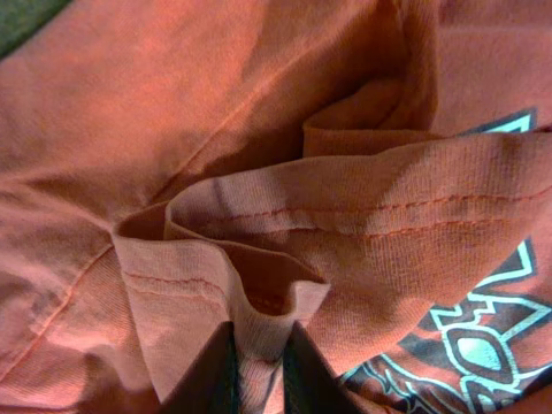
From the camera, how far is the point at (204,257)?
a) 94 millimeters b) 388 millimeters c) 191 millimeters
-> a) 94 millimeters
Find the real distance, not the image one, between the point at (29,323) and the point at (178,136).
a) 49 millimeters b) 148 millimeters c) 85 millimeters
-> c) 85 millimeters
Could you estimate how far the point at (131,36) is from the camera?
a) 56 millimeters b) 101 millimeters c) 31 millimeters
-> b) 101 millimeters
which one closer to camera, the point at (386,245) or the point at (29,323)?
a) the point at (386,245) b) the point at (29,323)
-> a) the point at (386,245)
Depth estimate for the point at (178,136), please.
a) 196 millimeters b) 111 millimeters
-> b) 111 millimeters
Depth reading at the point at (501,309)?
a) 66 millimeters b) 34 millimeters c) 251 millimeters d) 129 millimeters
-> d) 129 millimeters
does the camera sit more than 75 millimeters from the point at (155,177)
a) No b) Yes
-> b) Yes
